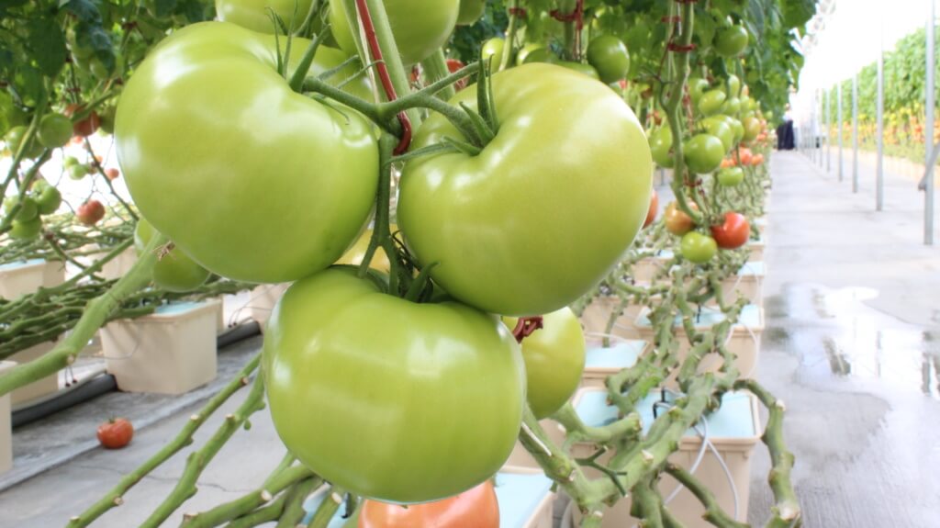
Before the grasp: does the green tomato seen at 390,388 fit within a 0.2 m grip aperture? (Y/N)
Y.
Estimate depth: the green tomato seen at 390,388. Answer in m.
0.487 m.
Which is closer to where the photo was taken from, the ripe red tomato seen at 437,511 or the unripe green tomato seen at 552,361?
The unripe green tomato.
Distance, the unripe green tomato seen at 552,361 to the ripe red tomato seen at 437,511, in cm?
19.4 cm.
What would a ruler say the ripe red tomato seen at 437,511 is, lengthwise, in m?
0.090 m.
